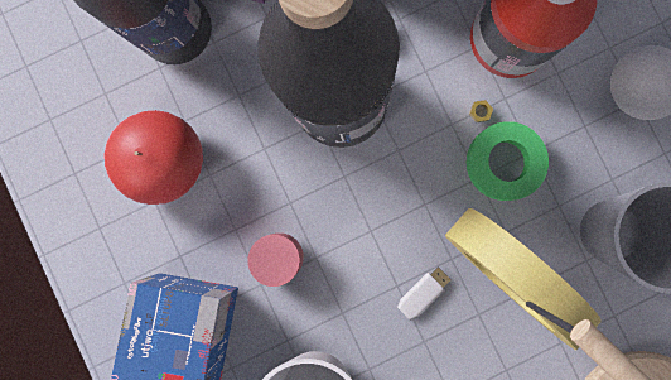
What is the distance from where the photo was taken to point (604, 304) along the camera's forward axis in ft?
1.784

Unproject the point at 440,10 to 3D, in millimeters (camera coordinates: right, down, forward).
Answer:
(85, -145, 554)

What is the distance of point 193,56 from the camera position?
0.555 m

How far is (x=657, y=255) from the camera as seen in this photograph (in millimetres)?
504

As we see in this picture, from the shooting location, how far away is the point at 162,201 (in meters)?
0.519

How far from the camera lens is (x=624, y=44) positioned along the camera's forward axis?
54.7 cm

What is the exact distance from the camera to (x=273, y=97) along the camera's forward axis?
1.832ft

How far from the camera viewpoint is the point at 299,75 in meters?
0.339

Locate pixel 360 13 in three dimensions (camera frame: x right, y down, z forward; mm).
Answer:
(12, -83, 323)

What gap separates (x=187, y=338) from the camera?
1.597 feet

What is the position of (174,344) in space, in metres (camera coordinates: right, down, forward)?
(-0.109, 0.104, 0.487)

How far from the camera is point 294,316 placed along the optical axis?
0.554m
